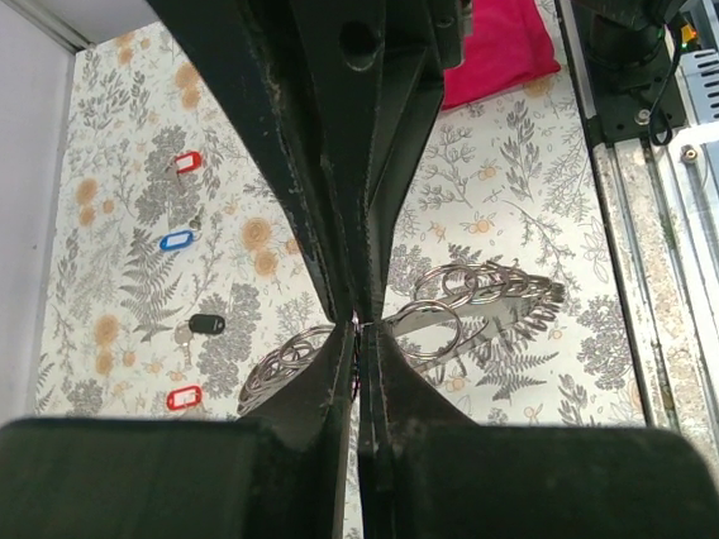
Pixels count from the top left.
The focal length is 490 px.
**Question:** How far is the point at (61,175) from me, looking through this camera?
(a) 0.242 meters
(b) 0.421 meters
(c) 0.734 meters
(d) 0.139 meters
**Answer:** (c) 0.734 meters

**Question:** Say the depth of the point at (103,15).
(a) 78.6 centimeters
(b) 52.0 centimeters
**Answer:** (a) 78.6 centimeters

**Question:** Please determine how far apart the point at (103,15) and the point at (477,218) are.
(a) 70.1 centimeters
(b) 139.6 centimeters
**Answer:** (a) 70.1 centimeters

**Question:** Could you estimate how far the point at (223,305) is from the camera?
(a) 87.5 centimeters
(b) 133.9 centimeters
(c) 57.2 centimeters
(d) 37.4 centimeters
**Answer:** (c) 57.2 centimeters

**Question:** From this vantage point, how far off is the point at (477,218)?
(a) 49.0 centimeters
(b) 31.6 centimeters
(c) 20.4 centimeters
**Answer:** (a) 49.0 centimeters

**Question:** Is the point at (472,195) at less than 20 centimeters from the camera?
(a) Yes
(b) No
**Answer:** (b) No

